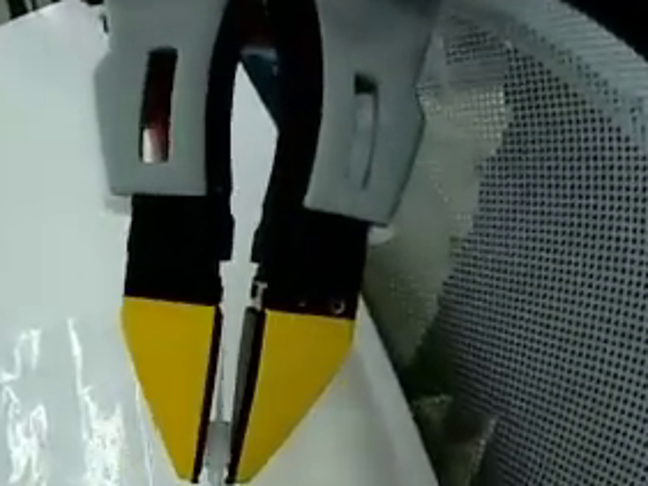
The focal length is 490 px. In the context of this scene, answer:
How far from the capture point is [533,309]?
0.719 ft

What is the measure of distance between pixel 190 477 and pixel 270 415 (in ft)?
0.088

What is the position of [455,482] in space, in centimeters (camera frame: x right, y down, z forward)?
(7.4, 12.0, 22.6)

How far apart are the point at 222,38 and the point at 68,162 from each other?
31.4cm

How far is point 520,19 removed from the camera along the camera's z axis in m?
0.211

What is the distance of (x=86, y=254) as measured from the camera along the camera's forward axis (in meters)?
0.296

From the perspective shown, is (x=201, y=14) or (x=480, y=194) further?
(x=480, y=194)

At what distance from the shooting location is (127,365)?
0.812 feet

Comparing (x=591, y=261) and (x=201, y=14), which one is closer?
(x=201, y=14)

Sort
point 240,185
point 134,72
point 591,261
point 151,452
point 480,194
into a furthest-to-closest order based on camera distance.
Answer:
point 240,185
point 480,194
point 151,452
point 591,261
point 134,72

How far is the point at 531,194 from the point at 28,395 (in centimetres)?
28.9

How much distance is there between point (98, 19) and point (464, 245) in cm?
54.6

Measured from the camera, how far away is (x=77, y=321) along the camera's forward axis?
264mm

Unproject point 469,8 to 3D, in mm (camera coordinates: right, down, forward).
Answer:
(84, -124, 233)

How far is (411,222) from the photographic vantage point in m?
0.281

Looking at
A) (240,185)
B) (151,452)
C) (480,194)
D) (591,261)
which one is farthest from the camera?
(240,185)

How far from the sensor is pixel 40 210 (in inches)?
12.77

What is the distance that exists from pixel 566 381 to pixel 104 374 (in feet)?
0.783

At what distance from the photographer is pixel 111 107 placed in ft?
0.321

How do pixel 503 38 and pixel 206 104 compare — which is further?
pixel 503 38

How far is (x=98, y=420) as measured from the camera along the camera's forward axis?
22.6 centimetres

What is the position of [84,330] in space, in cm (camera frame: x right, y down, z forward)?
(-14.1, 5.2, 26.1)

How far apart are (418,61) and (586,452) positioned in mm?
180
